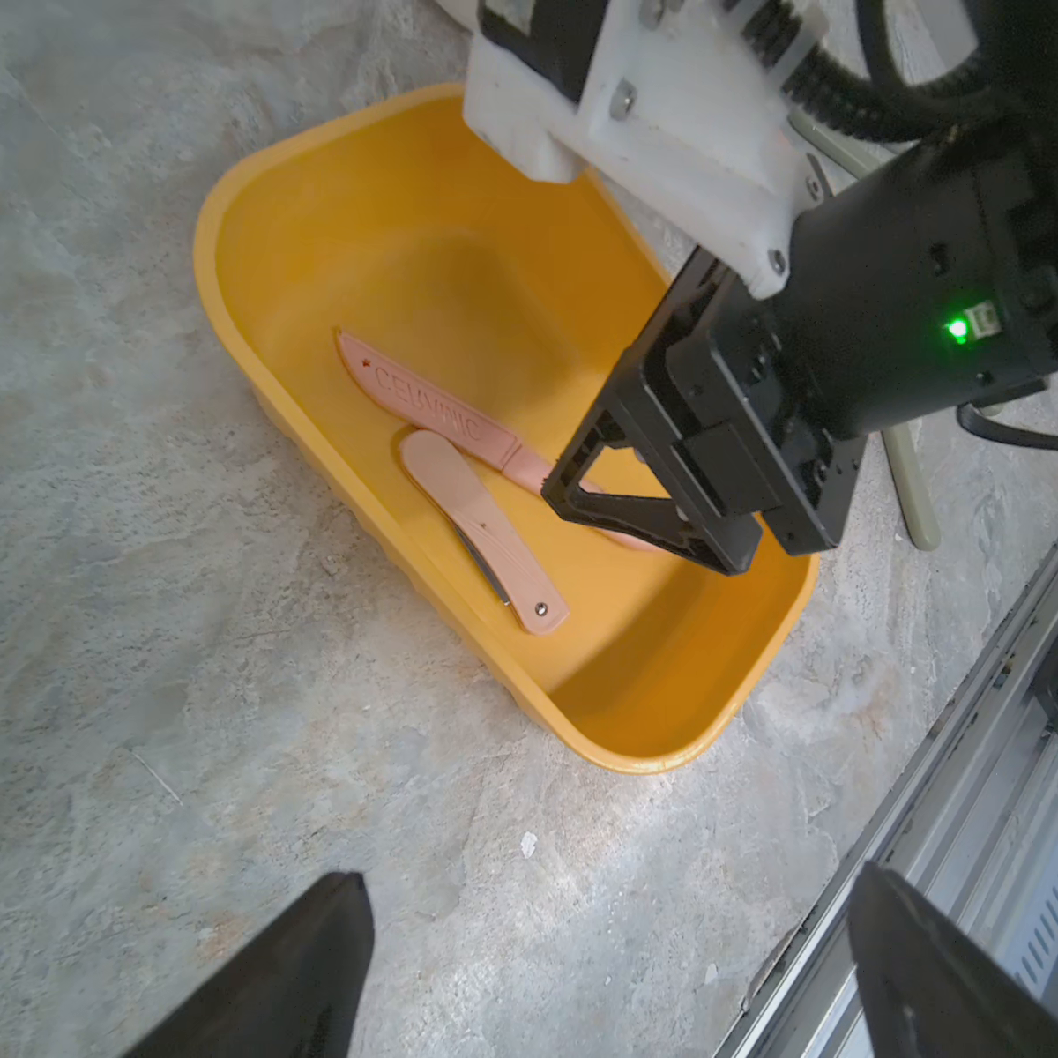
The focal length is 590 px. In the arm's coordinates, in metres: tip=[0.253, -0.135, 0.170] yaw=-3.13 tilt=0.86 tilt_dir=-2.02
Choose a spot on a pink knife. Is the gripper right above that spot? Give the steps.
Pink knife: at (400, 391)
Where the gripper would land: (429, 798)
Offset right in the picture ≈ -0.027 m
Offset up in the picture ≈ 0.152 m
Picture right, in the arm's axes = (cos(yaw), sin(yaw)) = (cos(-3.13), sin(-3.13)) = (-1.000, -0.012)
Picture up, in the arm's axes = (-sin(yaw), cos(yaw)) = (0.012, -1.000)
Move = offset right · picture right + offset up · picture up = -0.027 · (-1.000, -0.012) + 0.152 · (0.012, -1.000) = (0.029, -0.152) m
Target = tip + move = (0.253, -0.135) + (0.029, -0.152) = (0.282, -0.287) m
Distance to move = √(0.029² + (-0.152)²) = 0.155 m
Lined up (within 0.02 m)? 0.155 ≥ 0.02, so no
